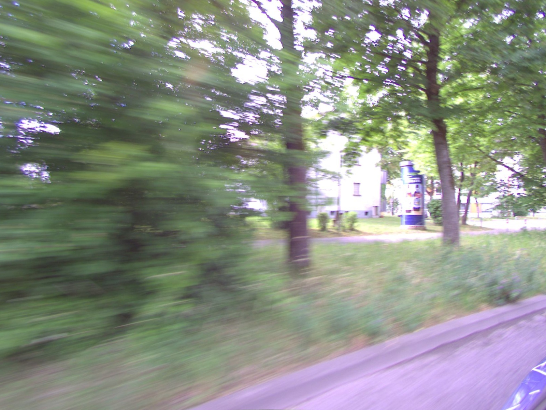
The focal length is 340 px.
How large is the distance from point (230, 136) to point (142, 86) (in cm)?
229

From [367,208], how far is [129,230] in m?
29.1

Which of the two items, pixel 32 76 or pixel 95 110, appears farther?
pixel 95 110

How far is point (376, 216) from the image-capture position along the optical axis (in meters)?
31.0

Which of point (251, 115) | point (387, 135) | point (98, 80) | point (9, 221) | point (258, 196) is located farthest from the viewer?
point (387, 135)

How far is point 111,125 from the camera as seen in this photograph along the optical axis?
252cm

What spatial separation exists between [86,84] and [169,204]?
1.42 meters

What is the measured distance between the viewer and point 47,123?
231cm

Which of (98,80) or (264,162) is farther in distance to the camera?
(264,162)

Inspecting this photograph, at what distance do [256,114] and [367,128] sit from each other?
799 cm

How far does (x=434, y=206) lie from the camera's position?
81.5ft

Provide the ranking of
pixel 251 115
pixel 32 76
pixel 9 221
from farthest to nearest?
pixel 251 115
pixel 9 221
pixel 32 76

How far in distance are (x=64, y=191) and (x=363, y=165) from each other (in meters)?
30.0

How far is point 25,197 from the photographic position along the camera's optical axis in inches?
92.8

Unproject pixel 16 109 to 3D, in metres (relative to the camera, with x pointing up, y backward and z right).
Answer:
(0.56, -2.06, -1.57)

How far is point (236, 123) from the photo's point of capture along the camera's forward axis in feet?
14.0

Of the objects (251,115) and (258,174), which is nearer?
(251,115)

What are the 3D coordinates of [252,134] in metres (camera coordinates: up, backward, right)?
(0.86, -4.26, -0.26)

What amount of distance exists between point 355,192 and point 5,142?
2887 cm

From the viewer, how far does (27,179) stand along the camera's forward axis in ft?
7.32

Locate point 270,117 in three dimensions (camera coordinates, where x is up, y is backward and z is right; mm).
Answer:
(850, -3398, -26)

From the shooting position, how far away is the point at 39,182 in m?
2.16

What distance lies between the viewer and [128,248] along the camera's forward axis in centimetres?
359
